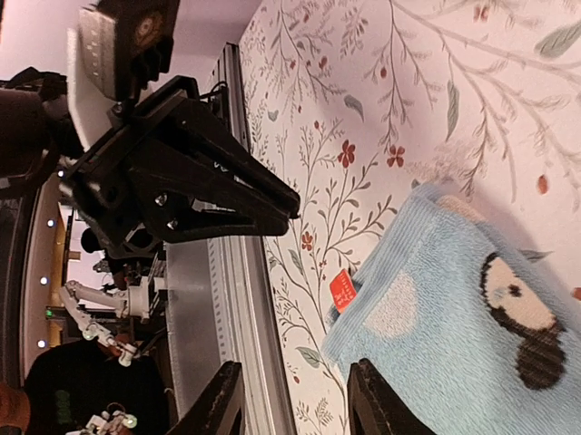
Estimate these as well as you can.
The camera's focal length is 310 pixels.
In this image, the small soft blue spotted towel near (452, 314) sits on the gripper's right.
Relative to the camera, the small soft blue spotted towel near (452, 314) sits at a depth of 13 cm.
